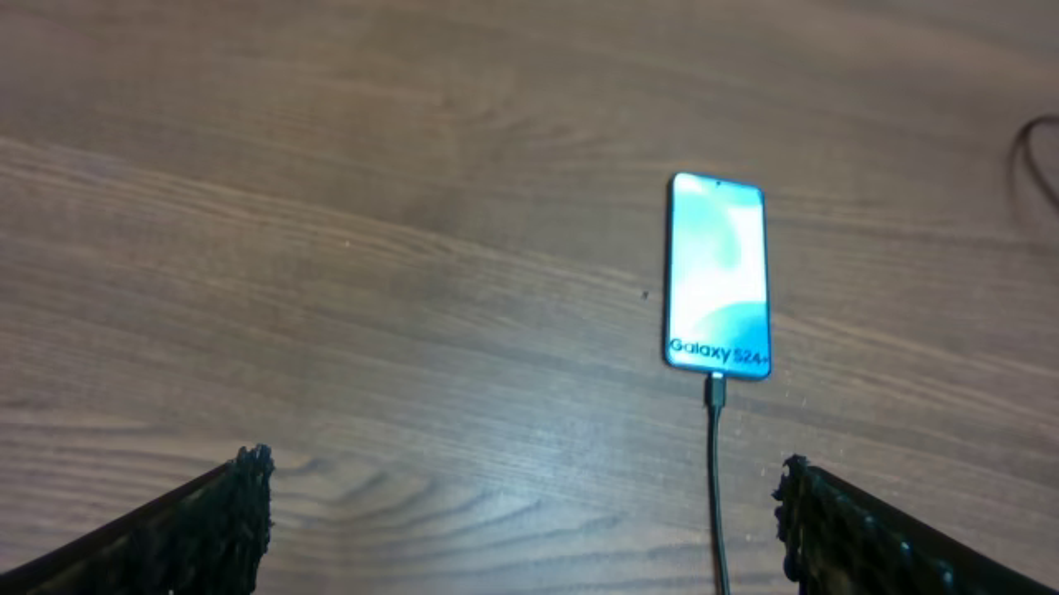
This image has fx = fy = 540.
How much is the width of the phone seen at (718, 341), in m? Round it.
0.08m

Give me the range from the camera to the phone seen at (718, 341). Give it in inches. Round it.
14in

